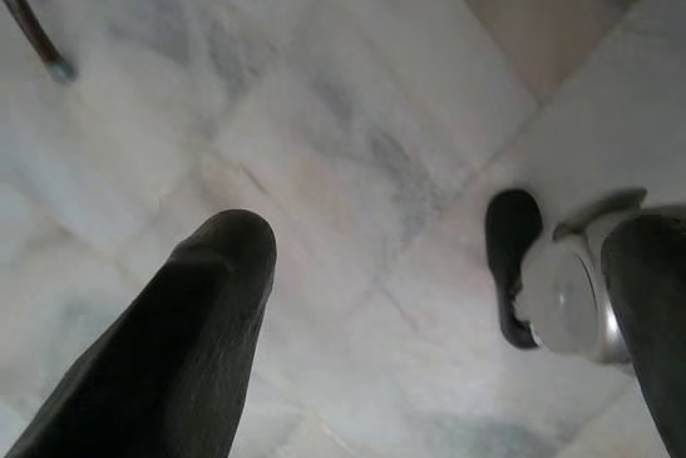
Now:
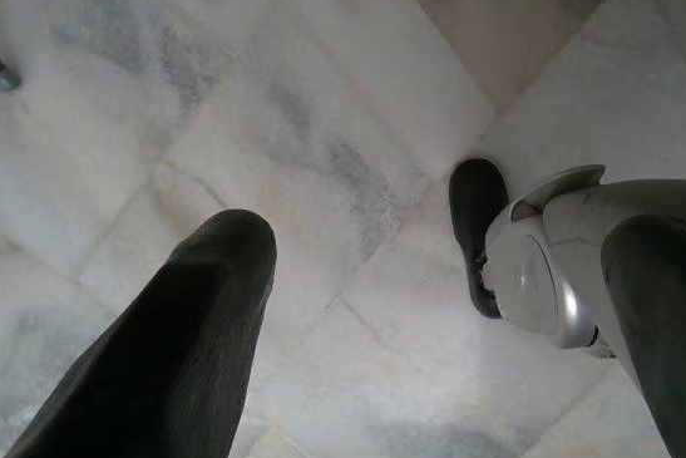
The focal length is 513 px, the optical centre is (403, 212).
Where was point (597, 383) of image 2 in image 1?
hidden
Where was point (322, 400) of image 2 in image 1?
[360, 390]
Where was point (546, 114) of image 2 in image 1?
[587, 105]
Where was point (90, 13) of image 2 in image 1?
[143, 7]
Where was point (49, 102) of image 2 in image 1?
[102, 93]
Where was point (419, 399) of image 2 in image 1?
[457, 390]
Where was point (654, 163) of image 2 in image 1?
out of view
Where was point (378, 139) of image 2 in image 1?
[419, 130]
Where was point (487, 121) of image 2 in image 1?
[527, 111]
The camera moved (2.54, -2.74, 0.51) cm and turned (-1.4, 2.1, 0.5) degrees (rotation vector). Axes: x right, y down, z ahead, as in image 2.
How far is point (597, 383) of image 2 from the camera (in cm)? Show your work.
Match in image 1: hidden, so can't triangulate
Depth ≈ 63.7 cm
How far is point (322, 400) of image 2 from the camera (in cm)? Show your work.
Match in image 1: (360, 390)
Lens distortion: small
Corrected for the turn = (360, 390) rotated by (1.4, -2.1, -0.5) degrees = (343, 377)
Shift in y = 377 - 400 = -23 px
Pixels from centre = 377 - 212 = 165 px
Depth = (focal length · move down - pixels from centre · move ahead) / shift = (513 · (-2.74) - 165 · 0.51) / (-23) = (-1405.62 - 84.15) / (-23) = -1489.77 / (-23) = 64.8 cm
